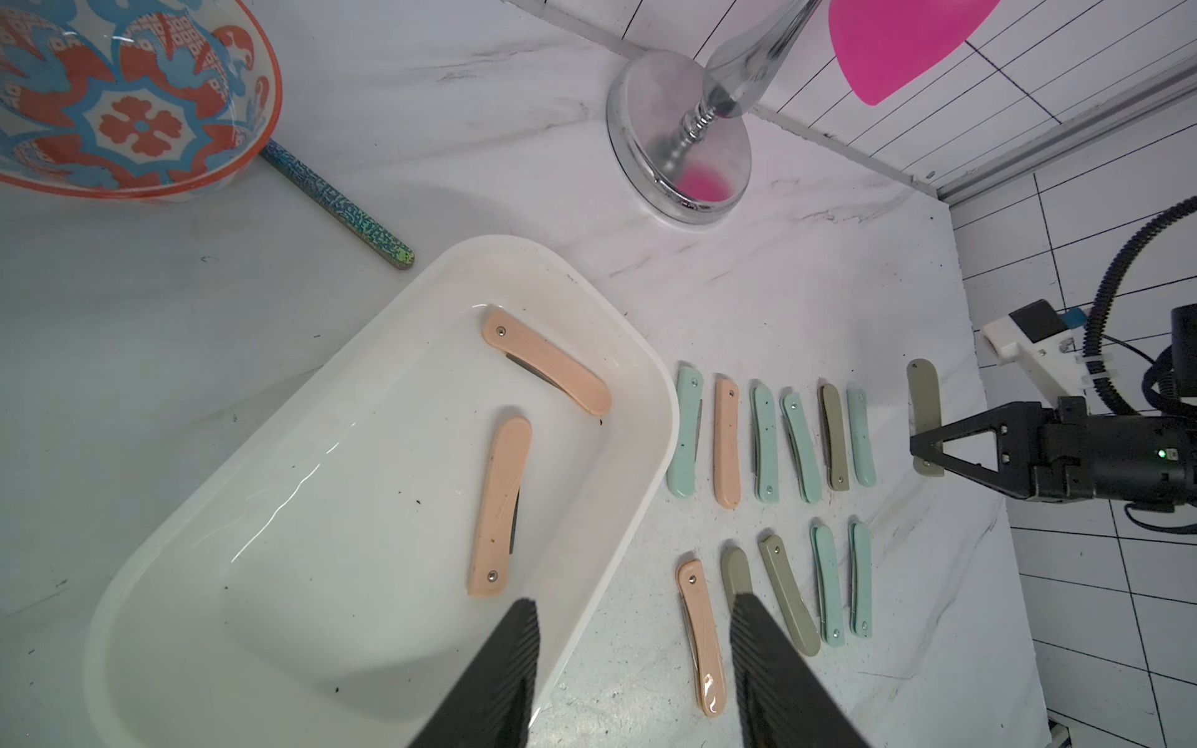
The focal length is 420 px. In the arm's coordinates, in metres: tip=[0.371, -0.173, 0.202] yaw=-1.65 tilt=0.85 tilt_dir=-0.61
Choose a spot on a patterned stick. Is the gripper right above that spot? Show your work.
Patterned stick: at (368, 229)
Going straight down, the gripper lands at: (464, 533)
Error right in the image ≈ -0.068 m
Error up in the image ≈ 0.164 m
Image right, in the arm's axes = (cos(yaw), sin(yaw)) = (cos(-1.65), sin(-1.65)) = (-0.079, -0.997)
Image up, in the arm's axes = (-sin(yaw), cos(yaw)) = (0.997, -0.079)
Move = error right × image right + error up × image up = -0.068 × (-0.079, -0.997) + 0.164 × (0.997, -0.079) = (0.169, 0.055) m
Goal = tip + move = (0.371, -0.173) + (0.169, 0.055) = (0.540, -0.118) m
Length of the move = √(0.169² + 0.055²) = 0.178 m
Lined up (within 0.02 m)? 0.178 ≥ 0.02, so no
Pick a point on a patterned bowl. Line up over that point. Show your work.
Patterned bowl: at (139, 86)
Going straight down, the gripper lands at: (464, 533)
Error right in the image ≈ -0.166 m
Error up in the image ≈ 0.198 m
Image right, in the arm's axes = (cos(yaw), sin(yaw)) = (cos(-1.65), sin(-1.65)) = (-0.079, -0.997)
Image up, in the arm's axes = (-sin(yaw), cos(yaw)) = (0.997, -0.079)
Move = error right × image right + error up × image up = -0.166 × (-0.079, -0.997) + 0.198 × (0.997, -0.079) = (0.211, 0.150) m
Goal = tip + move = (0.371, -0.173) + (0.211, 0.150) = (0.582, -0.023) m
Length of the move = √(0.211² + 0.150²) = 0.259 m
Lined up already (within 0.02 m)? 0.259 ≥ 0.02, so no
